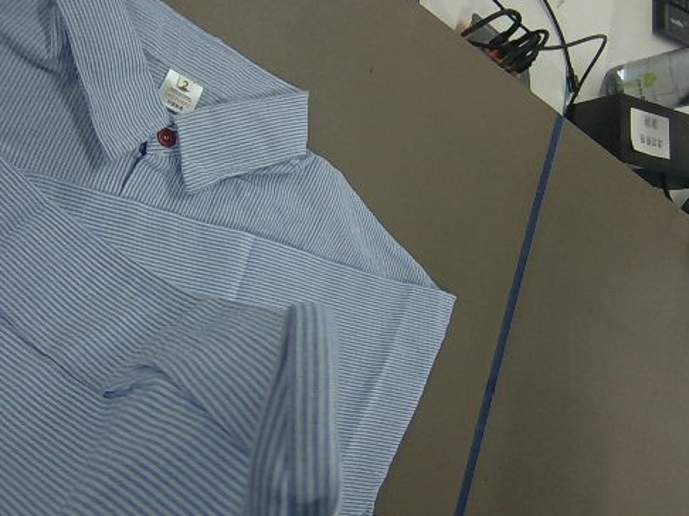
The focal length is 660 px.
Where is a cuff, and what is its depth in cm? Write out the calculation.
Location: (299, 440)
Endpoints: (257, 433), (339, 452)
Size in the image = √((339 - 257)² + (452 - 433)²) = 84 px
Actual size ≈ 2.2 cm
Distance = focal length × actual size / size in the image = 660 × 2.2 / 84 = 17.3 cm
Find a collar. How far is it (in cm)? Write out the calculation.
Location: (177, 122)
Endpoints: (66, 30), (267, 165)
Size in the image = √((267 - 66)² + (165 - 30)²) = 242 px
Actual size ≈ 15.2 cm
Distance = focal length × actual size / size in the image = 660 × 15.2 / 242 = 41.5 cm
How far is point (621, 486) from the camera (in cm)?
64.9
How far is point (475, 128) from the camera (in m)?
0.570
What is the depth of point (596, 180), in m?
0.652
